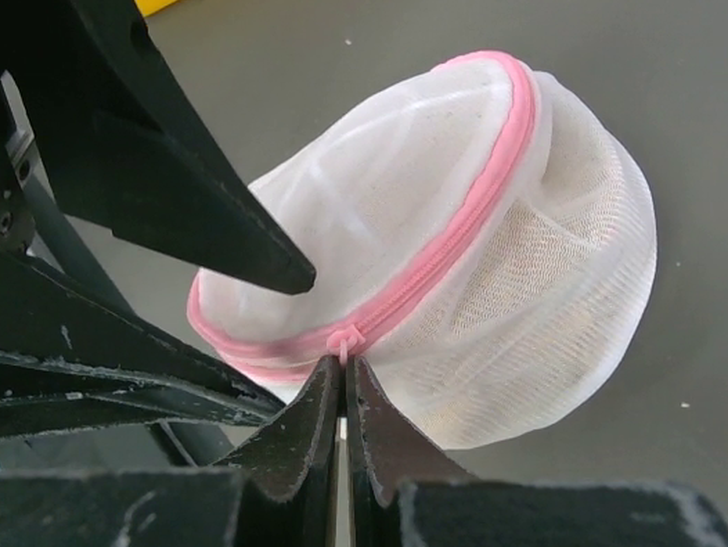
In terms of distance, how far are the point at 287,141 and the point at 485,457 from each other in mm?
221

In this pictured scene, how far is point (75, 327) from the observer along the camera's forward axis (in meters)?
0.10

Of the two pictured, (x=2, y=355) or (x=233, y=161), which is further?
(x=233, y=161)

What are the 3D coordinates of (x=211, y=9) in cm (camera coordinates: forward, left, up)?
(38.7, 10.8, 18.7)

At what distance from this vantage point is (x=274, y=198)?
190 millimetres

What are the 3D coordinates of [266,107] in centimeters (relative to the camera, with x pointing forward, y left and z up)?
(35.7, 6.4, 10.8)

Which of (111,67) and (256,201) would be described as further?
(256,201)

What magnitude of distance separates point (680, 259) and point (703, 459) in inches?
3.63

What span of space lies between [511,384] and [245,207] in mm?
113

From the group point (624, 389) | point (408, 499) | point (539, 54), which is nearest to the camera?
point (408, 499)

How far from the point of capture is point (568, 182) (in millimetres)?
178

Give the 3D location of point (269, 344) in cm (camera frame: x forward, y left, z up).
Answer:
(15.7, 2.8, -2.1)

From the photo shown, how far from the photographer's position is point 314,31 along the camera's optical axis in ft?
1.16

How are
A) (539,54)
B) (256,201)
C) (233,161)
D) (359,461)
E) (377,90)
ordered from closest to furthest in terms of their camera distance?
(359,461), (256,201), (539,54), (377,90), (233,161)

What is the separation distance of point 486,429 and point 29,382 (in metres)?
0.15

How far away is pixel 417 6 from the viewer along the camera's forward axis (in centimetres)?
33.2

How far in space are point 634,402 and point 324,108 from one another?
0.24m

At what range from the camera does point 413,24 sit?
0.33 metres

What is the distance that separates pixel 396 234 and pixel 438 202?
1.5 centimetres

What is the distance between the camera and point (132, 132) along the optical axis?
4.77 inches

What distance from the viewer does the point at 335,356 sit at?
139 millimetres

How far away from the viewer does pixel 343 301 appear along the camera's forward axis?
15.2 cm

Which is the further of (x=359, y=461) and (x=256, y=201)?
(x=256, y=201)
